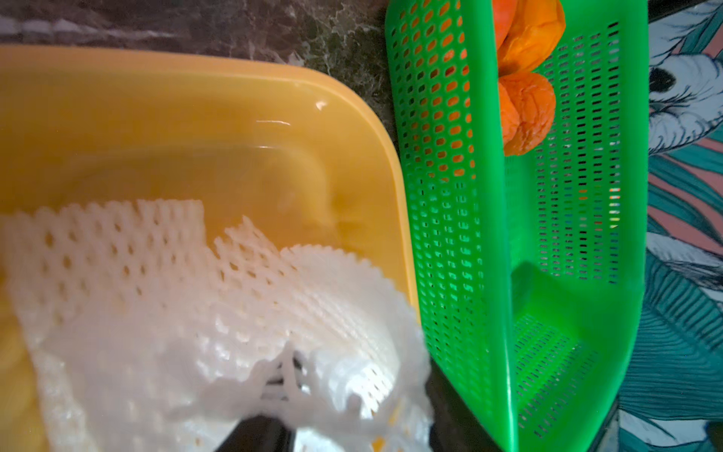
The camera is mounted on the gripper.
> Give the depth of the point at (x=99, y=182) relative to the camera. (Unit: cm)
10.9 centimeters.
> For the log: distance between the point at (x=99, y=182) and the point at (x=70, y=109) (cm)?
4.0 centimeters.
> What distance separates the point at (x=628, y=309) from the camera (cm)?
26.3 centimeters.
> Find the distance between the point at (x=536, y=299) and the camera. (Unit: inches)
12.3 inches.
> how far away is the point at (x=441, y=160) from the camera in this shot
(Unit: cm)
14.3 centimeters.
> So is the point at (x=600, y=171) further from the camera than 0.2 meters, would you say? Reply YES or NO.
YES.
